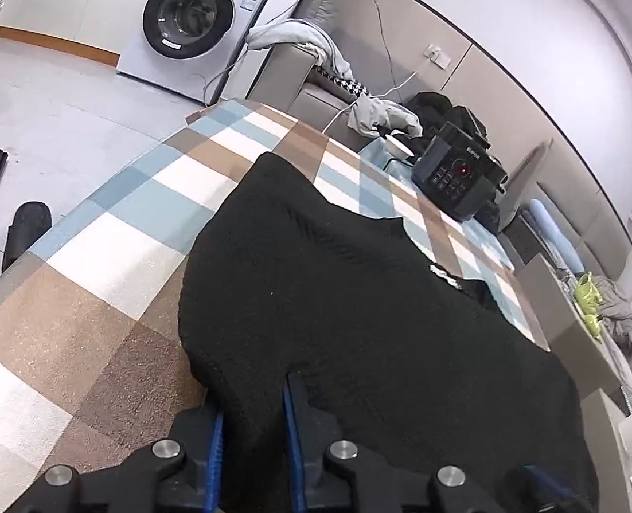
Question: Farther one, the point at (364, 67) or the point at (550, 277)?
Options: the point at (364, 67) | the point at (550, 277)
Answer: the point at (364, 67)

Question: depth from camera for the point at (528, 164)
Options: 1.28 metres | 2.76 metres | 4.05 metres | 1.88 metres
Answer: 2.76 metres

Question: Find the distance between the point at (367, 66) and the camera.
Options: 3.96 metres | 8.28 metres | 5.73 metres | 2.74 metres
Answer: 2.74 metres

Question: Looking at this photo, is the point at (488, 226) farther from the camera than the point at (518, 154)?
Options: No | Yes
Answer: No

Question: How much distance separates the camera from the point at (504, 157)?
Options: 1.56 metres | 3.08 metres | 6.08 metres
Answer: 3.08 metres

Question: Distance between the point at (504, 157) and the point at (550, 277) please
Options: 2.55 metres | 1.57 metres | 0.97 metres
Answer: 2.55 metres

